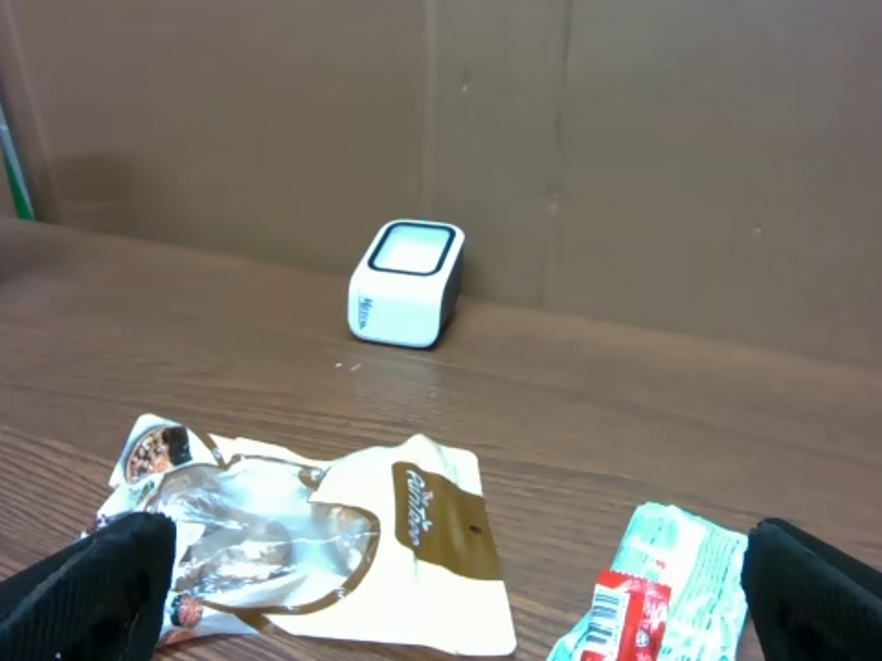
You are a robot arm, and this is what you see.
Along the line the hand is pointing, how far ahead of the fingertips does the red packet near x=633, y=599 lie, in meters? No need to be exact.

0.13

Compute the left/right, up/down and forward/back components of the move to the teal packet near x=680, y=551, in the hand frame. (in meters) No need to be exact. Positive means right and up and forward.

[+0.11, -0.16, +0.16]

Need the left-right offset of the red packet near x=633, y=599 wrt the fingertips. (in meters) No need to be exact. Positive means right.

+0.08

